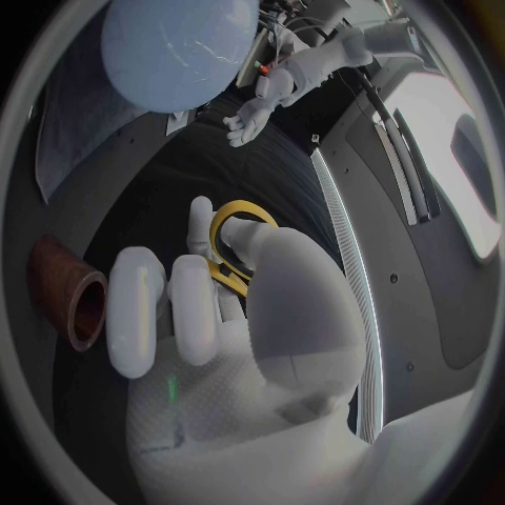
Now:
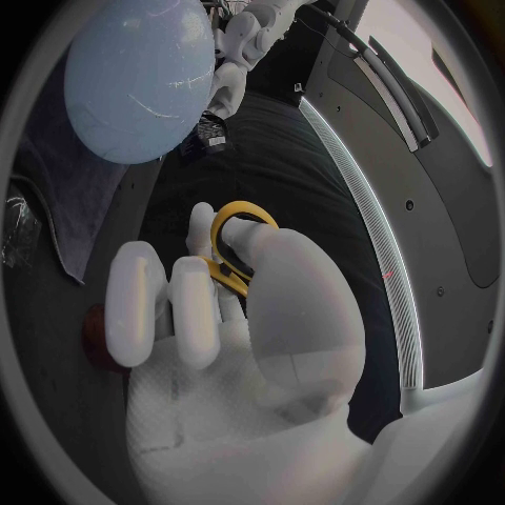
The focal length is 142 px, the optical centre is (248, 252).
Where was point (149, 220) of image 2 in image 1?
[139, 193]
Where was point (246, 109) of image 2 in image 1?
[263, 137]
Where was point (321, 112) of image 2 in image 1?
[330, 167]
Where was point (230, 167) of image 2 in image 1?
[232, 181]
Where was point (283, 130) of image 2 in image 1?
[291, 170]
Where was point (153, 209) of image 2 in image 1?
[146, 185]
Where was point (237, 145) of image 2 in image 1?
[245, 164]
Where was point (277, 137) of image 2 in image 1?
[283, 173]
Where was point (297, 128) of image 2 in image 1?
[304, 174]
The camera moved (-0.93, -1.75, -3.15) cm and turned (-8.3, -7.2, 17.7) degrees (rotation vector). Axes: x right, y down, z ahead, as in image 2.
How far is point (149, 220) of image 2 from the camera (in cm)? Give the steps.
In image 1: (139, 193)
Lens distortion: too large to triangulate
Depth by eye ≈ 63.1 cm
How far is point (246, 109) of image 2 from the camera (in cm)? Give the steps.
In image 1: (263, 137)
Lens distortion: too large to triangulate
Depth by eye ≈ 148.4 cm
